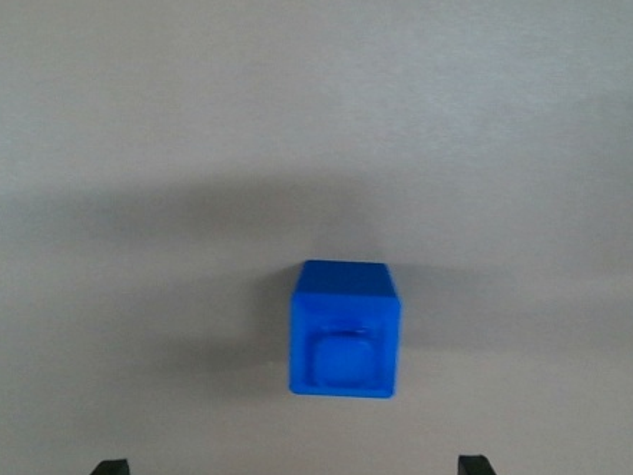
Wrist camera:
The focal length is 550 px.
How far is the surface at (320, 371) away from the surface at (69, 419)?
It comes to 18.0 centimeters.
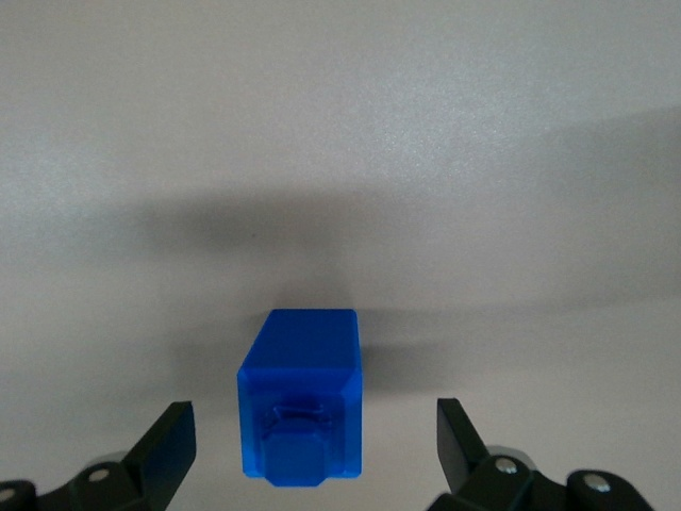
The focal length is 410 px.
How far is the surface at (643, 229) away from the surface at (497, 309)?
It comes to 8.4 centimeters.
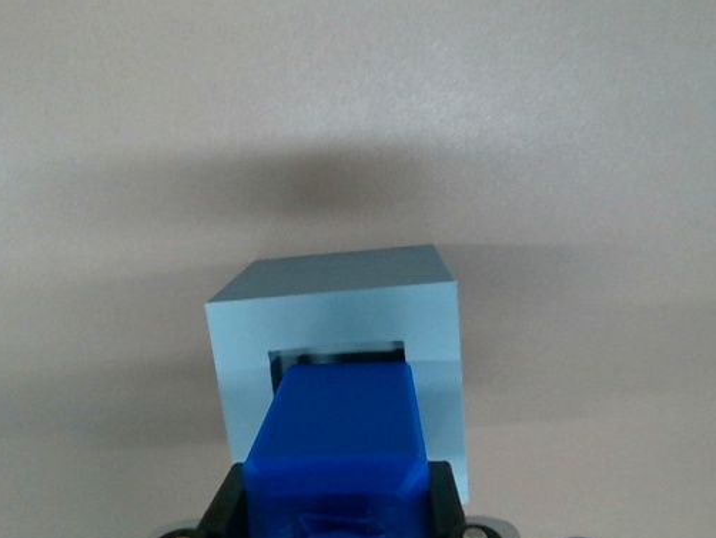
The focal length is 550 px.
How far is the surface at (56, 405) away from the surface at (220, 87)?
It comes to 18.9 centimeters.
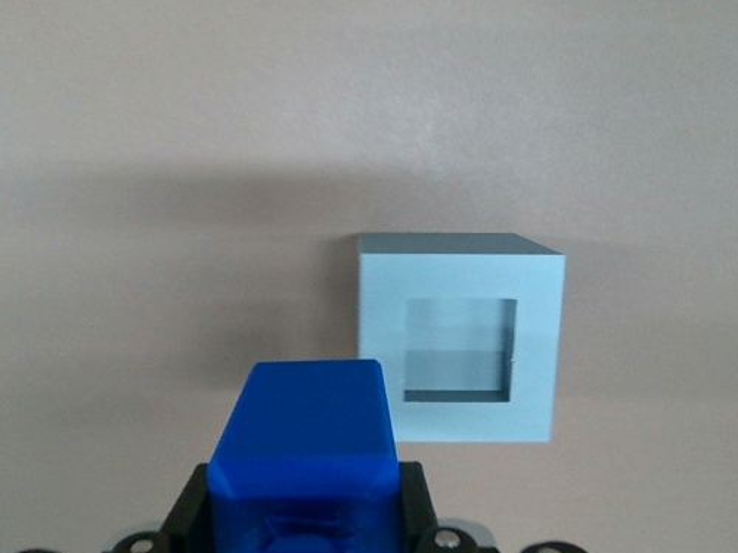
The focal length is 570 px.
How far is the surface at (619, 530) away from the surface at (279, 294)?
It comes to 27.0 centimeters.
